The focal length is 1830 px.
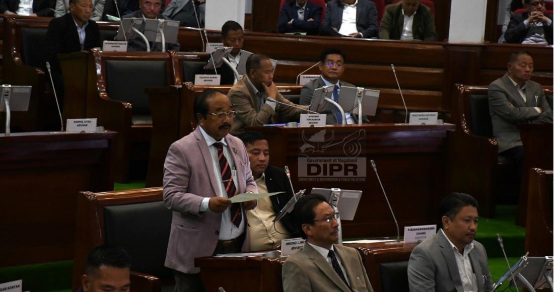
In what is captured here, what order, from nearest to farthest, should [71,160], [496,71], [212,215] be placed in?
1. [212,215]
2. [71,160]
3. [496,71]

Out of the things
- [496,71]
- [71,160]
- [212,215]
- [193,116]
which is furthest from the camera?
[496,71]

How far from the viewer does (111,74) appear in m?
11.7

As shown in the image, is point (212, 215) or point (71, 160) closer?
point (212, 215)

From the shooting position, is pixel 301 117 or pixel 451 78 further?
pixel 451 78

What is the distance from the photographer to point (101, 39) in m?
13.6

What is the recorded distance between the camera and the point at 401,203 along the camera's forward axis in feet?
32.6

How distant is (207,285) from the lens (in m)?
6.24

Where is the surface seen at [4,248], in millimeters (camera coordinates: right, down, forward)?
(-1178, 444, 7914)

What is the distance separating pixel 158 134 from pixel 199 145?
474cm

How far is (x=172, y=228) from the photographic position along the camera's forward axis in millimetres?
6324

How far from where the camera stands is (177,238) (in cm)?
629

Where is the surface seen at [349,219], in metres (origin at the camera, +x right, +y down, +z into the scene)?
(0.28, 0.28, 6.98)

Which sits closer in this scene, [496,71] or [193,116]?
[193,116]

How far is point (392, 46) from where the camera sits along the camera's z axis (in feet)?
45.5

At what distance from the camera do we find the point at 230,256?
630 cm

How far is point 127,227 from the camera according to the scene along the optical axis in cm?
654

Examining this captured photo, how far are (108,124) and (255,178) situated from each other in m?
4.25

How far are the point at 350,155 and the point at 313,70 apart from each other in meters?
4.64

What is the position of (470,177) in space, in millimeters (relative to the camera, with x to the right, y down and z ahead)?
(1190, 193, 11234)

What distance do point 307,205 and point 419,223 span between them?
389cm

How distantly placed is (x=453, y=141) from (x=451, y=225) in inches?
140

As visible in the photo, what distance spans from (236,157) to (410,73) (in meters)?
7.41
